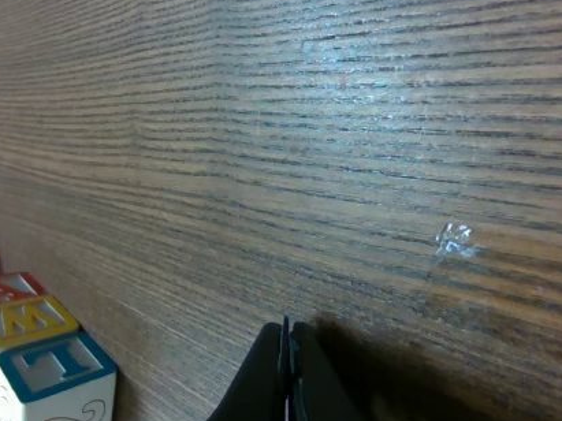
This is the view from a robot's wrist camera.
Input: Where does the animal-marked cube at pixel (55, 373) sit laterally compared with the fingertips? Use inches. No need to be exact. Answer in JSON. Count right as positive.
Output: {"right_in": -3}
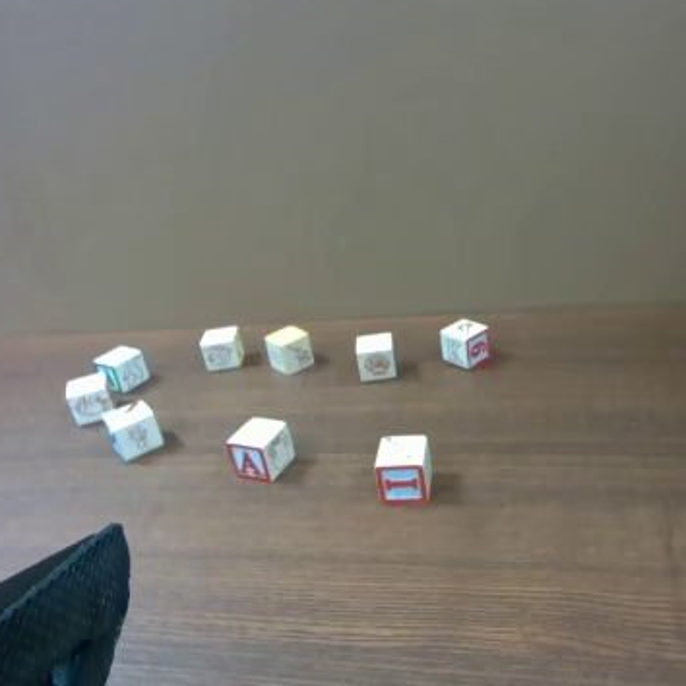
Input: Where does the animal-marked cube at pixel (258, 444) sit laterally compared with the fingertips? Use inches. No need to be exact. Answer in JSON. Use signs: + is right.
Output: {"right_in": -4}
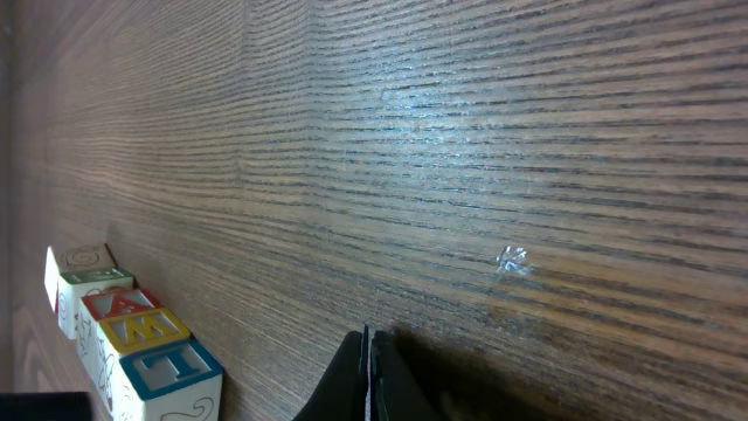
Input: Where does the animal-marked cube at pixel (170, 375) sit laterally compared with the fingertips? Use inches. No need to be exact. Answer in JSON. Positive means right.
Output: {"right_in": -3}
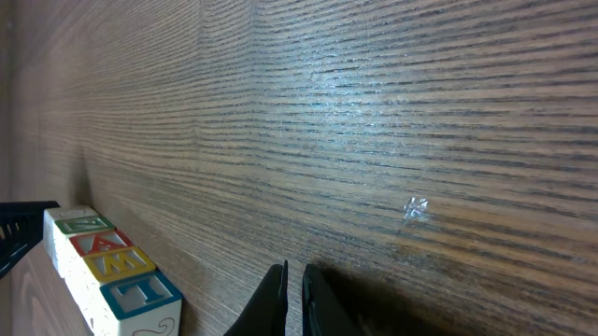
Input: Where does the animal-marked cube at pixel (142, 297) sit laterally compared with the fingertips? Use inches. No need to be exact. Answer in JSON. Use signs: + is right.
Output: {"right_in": -3}
